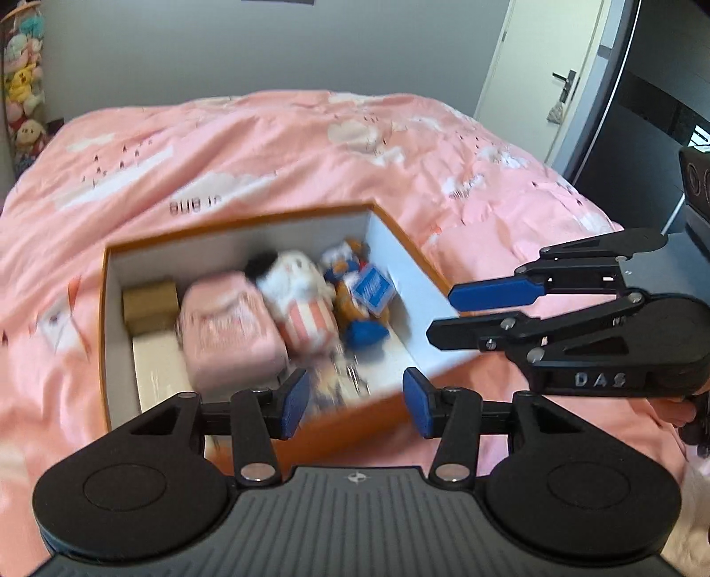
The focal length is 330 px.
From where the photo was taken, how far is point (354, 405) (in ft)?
0.601

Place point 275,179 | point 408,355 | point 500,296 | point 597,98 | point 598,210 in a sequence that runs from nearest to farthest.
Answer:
point 500,296 < point 408,355 < point 275,179 < point 598,210 < point 597,98

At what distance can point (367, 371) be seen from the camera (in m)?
0.324

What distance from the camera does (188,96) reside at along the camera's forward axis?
139.9 cm

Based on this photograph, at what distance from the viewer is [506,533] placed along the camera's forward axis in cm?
4.3

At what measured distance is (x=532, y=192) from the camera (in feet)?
1.685

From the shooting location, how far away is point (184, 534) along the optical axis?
0.040 metres

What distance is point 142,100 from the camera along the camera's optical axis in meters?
1.276

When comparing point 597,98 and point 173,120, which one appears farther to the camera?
point 597,98

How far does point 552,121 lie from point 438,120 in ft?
3.919

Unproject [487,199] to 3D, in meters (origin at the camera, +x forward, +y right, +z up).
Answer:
(0.610, 0.263, 0.199)

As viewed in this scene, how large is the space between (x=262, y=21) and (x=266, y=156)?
1.513m

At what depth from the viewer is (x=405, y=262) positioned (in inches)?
12.74

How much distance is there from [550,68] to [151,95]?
7.864 feet

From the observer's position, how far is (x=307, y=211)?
31.8 cm

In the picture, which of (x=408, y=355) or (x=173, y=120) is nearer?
(x=408, y=355)

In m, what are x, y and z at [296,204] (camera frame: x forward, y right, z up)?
(0.435, -0.081, 0.127)

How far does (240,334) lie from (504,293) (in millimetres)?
203

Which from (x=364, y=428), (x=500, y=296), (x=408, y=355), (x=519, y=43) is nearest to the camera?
(x=500, y=296)

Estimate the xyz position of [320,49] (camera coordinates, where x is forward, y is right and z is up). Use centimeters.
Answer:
(150.1, -20.3, 141.9)

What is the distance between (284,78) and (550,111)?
165.5cm

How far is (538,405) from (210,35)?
77.31 inches

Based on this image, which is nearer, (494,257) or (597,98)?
(494,257)
